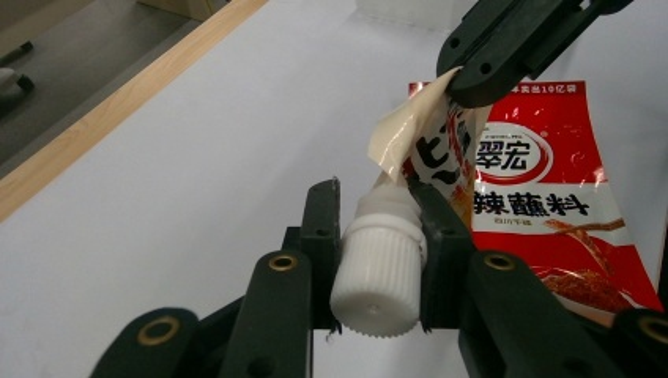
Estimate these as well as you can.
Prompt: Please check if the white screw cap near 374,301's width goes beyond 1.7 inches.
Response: no

